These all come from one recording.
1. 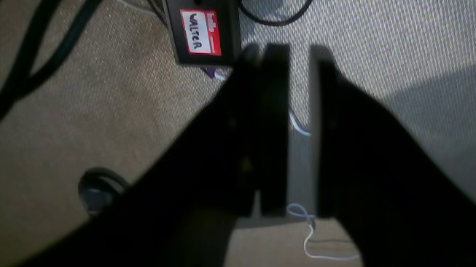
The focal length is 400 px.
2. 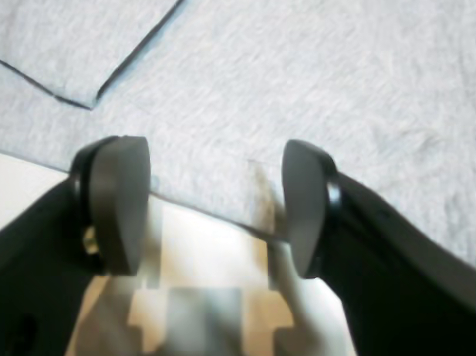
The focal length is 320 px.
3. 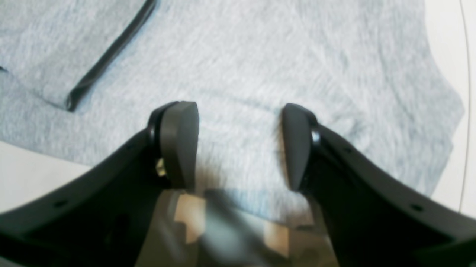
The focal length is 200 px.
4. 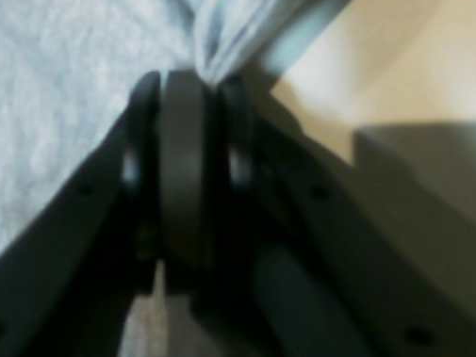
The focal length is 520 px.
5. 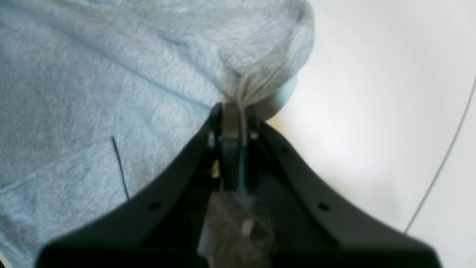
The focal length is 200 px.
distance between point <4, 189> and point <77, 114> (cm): 12.0
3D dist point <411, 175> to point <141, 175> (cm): 20.2
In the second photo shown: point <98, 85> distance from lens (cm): 15.3
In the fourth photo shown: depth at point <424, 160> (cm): 10.6
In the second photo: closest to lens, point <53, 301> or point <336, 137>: point <53, 301>
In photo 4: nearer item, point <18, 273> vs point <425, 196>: point <18, 273>
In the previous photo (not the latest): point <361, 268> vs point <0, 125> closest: point <361, 268>
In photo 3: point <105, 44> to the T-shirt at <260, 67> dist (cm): 10.0
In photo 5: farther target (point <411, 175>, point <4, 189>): point <4, 189>
